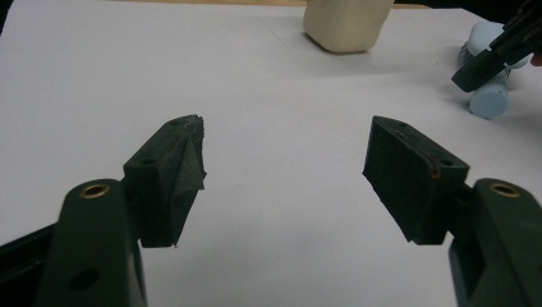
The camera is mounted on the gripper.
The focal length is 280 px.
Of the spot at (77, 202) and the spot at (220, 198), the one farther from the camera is the spot at (220, 198).
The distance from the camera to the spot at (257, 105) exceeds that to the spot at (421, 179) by 16cm.
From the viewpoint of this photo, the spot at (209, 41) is 32cm away.
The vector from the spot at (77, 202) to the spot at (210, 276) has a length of 8cm.
